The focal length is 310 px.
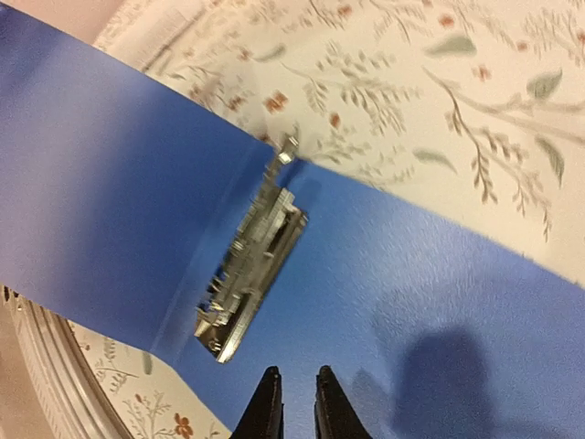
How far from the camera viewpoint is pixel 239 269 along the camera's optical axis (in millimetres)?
162

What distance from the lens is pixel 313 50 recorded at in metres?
0.199

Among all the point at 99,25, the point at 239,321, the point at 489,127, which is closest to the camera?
the point at 489,127

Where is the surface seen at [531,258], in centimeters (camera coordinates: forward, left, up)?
(11.2, -10.7, -1.8)

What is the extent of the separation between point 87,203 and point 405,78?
7.68 inches

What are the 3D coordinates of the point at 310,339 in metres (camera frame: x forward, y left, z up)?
(0.148, -0.008, -0.061)

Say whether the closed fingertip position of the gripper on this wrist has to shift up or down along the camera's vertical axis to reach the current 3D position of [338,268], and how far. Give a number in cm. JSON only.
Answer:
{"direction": "up", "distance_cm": 2.8}

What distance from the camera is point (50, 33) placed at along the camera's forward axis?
11.7 cm

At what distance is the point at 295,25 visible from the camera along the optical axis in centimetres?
21.5

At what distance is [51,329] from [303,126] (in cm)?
35.9

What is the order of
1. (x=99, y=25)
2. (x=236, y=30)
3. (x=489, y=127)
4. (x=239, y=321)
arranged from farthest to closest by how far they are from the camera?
(x=99, y=25)
(x=236, y=30)
(x=239, y=321)
(x=489, y=127)

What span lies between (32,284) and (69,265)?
0.093 ft

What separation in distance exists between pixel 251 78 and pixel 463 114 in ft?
0.498

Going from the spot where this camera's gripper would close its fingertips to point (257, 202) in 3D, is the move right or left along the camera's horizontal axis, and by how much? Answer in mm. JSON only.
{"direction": "left", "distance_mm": 21}

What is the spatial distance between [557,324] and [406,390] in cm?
7.6

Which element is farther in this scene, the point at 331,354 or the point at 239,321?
the point at 239,321

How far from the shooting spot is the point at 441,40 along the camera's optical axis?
0.516ft

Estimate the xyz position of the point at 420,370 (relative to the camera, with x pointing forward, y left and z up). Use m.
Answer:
(0.121, -0.057, -0.069)

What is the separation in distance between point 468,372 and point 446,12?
0.699ft

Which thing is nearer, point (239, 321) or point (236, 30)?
point (239, 321)

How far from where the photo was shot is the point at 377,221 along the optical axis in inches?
5.87

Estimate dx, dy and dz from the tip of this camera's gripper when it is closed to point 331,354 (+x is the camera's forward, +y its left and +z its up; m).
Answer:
(0.048, -0.017, -0.013)

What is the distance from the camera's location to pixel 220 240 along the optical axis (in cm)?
18.2

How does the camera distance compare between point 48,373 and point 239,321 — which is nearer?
point 239,321

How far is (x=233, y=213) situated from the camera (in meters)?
0.183

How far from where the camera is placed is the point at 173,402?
0.175 metres

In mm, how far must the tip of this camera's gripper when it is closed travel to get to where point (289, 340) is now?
60
